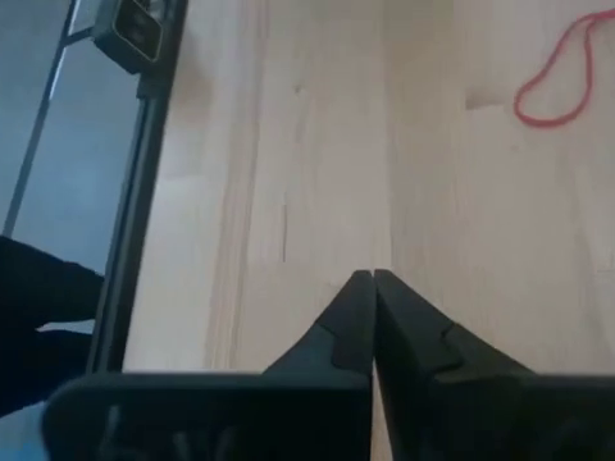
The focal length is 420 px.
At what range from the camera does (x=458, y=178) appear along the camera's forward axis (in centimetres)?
22.5

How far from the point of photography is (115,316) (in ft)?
0.962

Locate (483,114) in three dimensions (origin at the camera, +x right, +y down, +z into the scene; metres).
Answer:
(0.101, -0.066, 0.232)

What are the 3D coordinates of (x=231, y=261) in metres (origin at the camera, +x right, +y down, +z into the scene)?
(-0.049, 0.020, 0.271)

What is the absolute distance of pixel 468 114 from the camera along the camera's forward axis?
235mm

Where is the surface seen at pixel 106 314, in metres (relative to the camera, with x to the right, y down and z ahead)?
(-0.139, 0.058, 0.298)

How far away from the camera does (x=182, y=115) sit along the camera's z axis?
1.112 ft

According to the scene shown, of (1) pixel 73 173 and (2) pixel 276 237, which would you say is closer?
(2) pixel 276 237

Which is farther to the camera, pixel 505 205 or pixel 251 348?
pixel 251 348

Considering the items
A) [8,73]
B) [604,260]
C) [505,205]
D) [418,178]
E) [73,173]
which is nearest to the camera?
[604,260]

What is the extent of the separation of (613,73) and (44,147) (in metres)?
2.077

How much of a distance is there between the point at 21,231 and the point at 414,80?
187.6 centimetres

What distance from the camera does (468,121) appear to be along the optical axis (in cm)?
23.4

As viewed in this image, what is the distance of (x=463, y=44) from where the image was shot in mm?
252

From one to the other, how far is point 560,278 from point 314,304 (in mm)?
126

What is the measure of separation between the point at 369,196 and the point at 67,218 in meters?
1.647

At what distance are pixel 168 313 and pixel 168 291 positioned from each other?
0.015 m

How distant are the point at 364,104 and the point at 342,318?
0.714 feet

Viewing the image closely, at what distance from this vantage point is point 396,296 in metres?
0.087

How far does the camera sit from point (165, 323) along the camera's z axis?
277mm

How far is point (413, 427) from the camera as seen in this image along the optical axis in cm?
6.8

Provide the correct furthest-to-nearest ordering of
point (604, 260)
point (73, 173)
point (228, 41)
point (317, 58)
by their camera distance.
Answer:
point (73, 173)
point (228, 41)
point (317, 58)
point (604, 260)

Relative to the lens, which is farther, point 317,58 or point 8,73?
point 8,73
